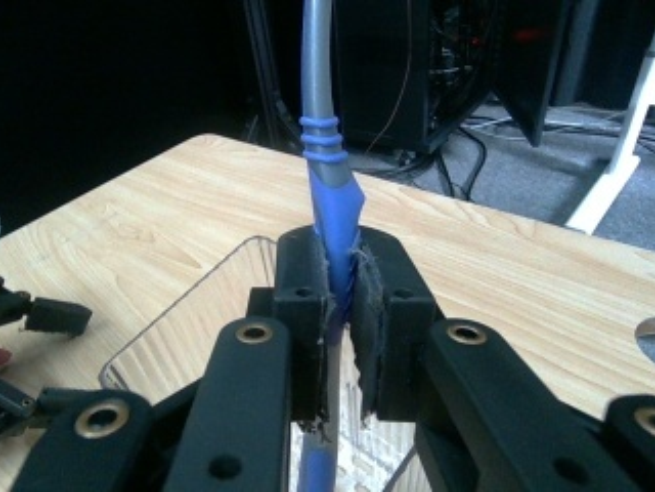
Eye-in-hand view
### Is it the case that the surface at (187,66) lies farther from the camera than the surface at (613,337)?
yes

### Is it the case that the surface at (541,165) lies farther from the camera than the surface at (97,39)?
yes

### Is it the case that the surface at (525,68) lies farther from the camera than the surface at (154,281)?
yes

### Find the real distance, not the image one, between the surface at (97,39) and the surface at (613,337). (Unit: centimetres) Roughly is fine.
It's about 110 centimetres.

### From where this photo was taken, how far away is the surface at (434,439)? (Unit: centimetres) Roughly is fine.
It's roughly 7 centimetres from the lens.

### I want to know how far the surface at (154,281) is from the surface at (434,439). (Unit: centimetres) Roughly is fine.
Looks like 34 centimetres.

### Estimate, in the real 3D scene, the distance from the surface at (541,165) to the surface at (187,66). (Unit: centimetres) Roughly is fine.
Approximately 124 centimetres.

